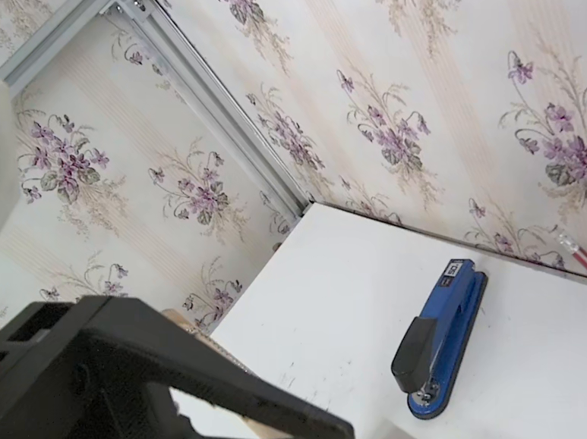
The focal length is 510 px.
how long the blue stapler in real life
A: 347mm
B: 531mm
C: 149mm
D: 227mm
C
